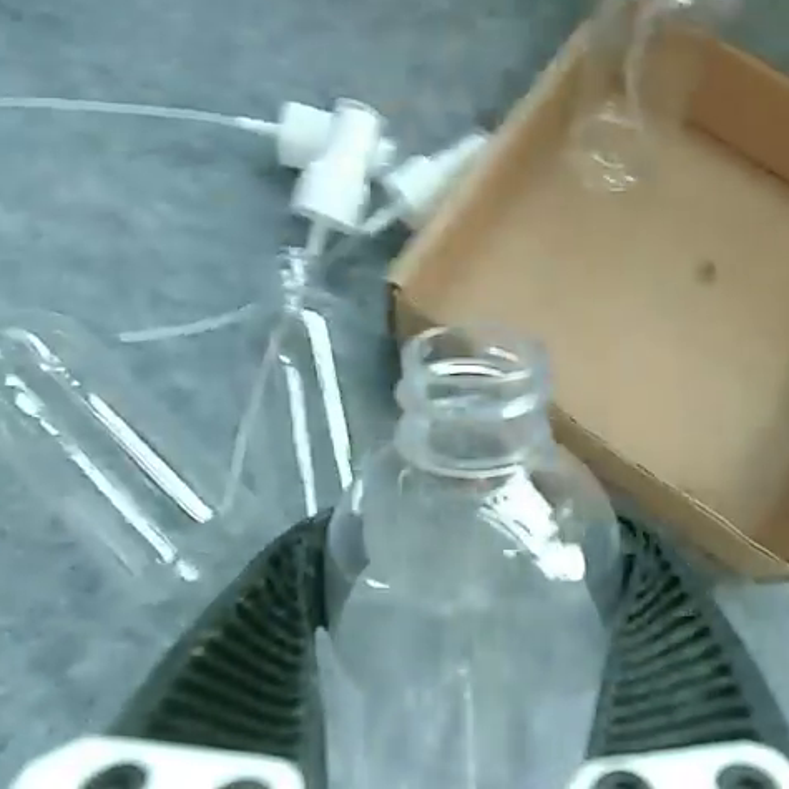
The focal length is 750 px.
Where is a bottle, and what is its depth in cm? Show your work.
Position in the image: (452, 688)
Opposite edges: (328, 558), (620, 558)
Apparent size = 620 - 328 = 292 px
Physical size ≈ 4.4 cm
Depth = focal length × physical size / apparent size = 750 × 4.4 / 292 = 11.3 cm
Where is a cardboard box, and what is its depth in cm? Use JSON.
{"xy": [739, 314], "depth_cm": 27.9}
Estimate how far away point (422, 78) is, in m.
0.30
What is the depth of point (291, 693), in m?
0.09
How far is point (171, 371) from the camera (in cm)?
24.9
